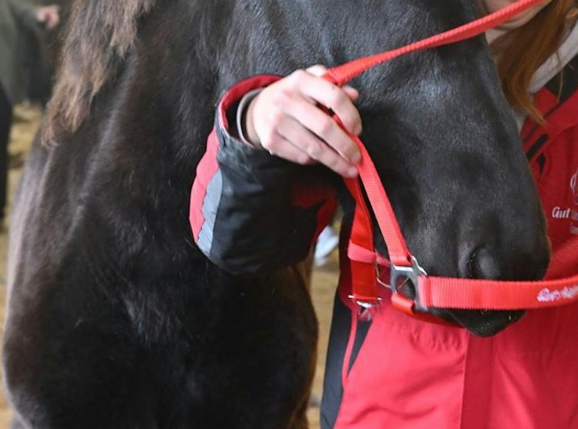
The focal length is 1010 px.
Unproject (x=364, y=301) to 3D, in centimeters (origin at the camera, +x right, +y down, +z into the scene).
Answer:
(9, 11, 126)

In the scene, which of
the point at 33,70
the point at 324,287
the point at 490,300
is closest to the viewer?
the point at 490,300

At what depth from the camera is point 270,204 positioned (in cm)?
110

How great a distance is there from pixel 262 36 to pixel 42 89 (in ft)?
19.5

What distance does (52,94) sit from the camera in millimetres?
1667

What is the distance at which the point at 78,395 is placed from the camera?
1.57 metres

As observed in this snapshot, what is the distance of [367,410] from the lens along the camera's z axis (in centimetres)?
132

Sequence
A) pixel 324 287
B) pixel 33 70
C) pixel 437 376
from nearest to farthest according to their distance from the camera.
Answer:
pixel 437 376 < pixel 324 287 < pixel 33 70

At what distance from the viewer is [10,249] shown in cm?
214

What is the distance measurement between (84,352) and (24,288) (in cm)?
19

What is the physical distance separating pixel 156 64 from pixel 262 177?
0.46 m

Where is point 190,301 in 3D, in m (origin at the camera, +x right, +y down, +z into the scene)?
(-0.15, 0.13, 1.53)

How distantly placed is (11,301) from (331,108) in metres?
1.00

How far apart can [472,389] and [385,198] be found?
331 millimetres

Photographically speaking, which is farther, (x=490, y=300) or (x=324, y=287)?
(x=324, y=287)

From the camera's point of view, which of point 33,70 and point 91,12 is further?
point 33,70

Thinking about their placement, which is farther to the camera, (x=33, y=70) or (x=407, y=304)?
(x=33, y=70)

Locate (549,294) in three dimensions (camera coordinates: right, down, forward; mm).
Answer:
(265, 81, 1031)

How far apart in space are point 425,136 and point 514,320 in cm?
21

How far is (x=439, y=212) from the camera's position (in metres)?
1.02

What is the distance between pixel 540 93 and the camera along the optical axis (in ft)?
4.42

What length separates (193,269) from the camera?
1.51 metres

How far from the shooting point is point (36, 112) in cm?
1172
